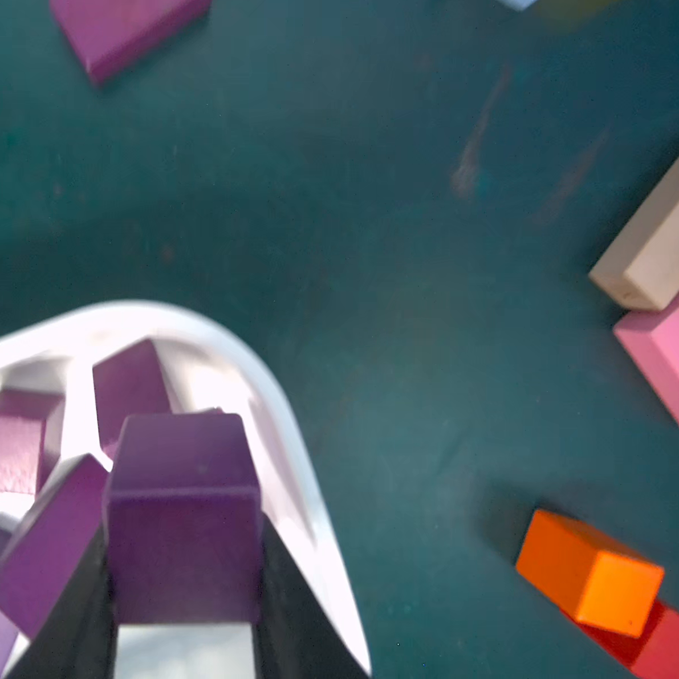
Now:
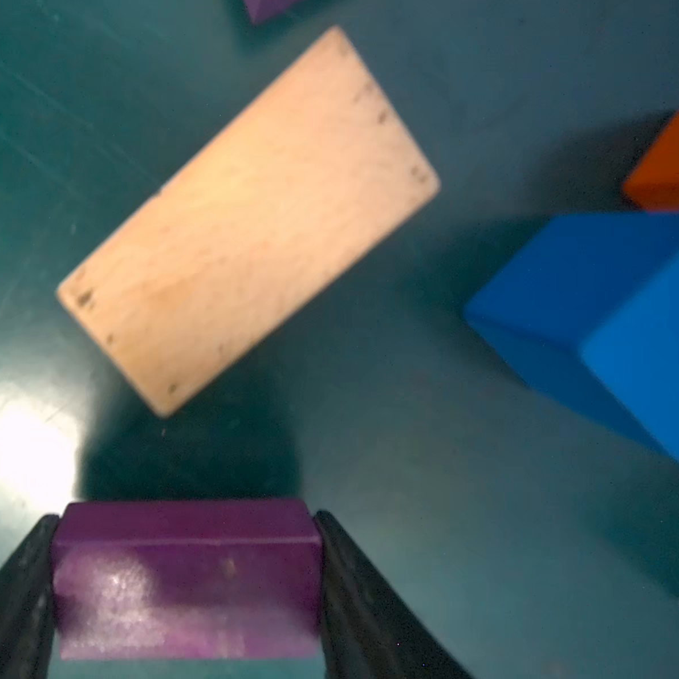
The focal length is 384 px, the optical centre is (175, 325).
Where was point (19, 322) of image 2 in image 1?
out of view
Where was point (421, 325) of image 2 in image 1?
out of view
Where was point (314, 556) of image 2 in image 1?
on the gripper
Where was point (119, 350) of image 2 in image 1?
out of view
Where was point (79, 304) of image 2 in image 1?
out of view
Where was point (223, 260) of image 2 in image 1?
out of view
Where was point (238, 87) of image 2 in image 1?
out of view
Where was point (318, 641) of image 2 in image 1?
on the gripper
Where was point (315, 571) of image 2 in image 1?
on the gripper
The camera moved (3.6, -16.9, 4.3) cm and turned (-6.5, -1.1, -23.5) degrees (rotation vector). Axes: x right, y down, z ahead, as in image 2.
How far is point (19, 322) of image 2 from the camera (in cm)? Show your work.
Same point in image 1: out of view, so can't triangulate
Depth ≈ 9.5 cm
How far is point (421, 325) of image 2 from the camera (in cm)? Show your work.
Same point in image 1: out of view, so can't triangulate
Depth ≈ 9.1 cm
